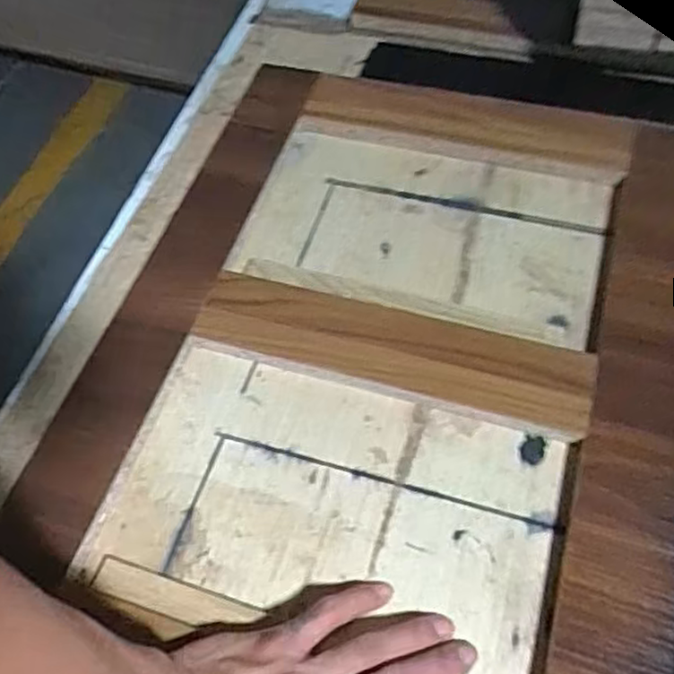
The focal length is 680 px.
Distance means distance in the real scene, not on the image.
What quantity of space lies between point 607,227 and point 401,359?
0.204 metres

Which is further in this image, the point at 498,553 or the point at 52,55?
the point at 52,55

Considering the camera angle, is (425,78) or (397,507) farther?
(425,78)

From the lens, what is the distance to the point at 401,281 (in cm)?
50.5

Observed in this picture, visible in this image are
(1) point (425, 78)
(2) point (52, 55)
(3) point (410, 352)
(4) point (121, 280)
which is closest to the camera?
(3) point (410, 352)

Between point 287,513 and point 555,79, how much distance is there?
47.8 centimetres

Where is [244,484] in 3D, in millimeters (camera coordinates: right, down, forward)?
(-59, 94, 435)

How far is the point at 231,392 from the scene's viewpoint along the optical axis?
0.473m

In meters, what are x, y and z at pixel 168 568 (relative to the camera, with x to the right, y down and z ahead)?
(-0.101, 0.138, 0.409)

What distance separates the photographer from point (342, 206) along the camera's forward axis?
21.98 inches

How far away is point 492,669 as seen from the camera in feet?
1.211

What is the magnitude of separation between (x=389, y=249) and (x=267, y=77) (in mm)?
229

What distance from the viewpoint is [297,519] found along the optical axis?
421 millimetres

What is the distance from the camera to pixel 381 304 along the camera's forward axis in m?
0.487

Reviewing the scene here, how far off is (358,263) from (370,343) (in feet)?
0.272

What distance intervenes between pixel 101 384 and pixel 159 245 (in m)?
0.126

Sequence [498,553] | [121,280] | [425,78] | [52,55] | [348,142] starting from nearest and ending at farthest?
[498,553] < [121,280] < [348,142] < [425,78] < [52,55]

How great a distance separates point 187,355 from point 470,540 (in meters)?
0.226

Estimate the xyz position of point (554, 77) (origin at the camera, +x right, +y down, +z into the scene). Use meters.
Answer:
(0.204, -0.244, 0.644)

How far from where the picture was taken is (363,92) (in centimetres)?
61.2

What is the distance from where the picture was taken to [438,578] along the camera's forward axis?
1.299 feet

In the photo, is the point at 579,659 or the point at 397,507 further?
the point at 397,507

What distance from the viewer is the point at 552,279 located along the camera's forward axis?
50.1cm
